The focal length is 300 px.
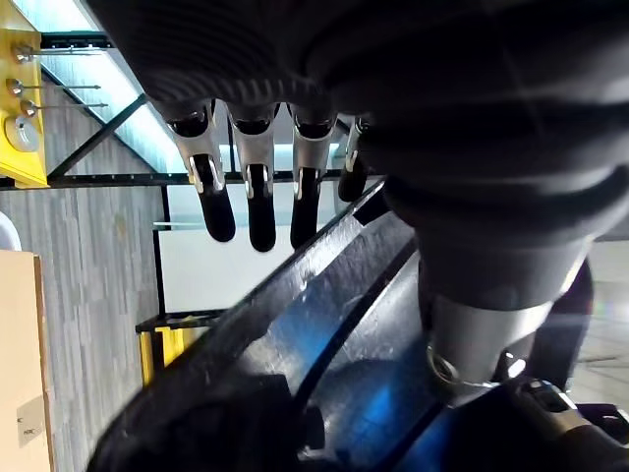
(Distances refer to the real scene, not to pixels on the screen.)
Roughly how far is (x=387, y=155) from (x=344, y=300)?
75 millimetres

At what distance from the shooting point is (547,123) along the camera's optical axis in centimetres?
4.5

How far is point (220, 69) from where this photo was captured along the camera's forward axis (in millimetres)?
70

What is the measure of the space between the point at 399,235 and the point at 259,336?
7.4cm

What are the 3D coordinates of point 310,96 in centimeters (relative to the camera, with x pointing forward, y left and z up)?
(8.0, 0.3, 4.0)

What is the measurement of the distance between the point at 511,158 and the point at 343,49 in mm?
34

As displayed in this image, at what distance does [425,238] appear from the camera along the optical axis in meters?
0.07

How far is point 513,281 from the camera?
6.1 centimetres

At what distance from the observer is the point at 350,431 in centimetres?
13.4

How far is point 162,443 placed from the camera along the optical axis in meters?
0.09

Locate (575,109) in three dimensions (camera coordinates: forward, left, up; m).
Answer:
(0.043, -0.038, 0.020)

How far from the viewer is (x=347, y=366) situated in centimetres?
13.0

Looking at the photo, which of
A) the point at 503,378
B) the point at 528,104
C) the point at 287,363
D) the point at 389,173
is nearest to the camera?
the point at 528,104

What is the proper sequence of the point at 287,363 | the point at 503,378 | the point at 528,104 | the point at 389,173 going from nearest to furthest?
the point at 528,104
the point at 389,173
the point at 503,378
the point at 287,363

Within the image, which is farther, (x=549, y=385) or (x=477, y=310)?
(x=549, y=385)

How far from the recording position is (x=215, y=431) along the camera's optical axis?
97 mm

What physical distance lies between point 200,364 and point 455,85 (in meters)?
0.10

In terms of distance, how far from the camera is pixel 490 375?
0.280ft

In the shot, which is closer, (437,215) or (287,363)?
(437,215)

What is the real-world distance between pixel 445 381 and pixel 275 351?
0.190ft

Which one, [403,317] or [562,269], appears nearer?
[562,269]

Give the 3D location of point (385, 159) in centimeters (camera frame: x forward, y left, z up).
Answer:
(6.3, -1.4, 1.9)

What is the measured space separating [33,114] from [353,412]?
3.563 ft
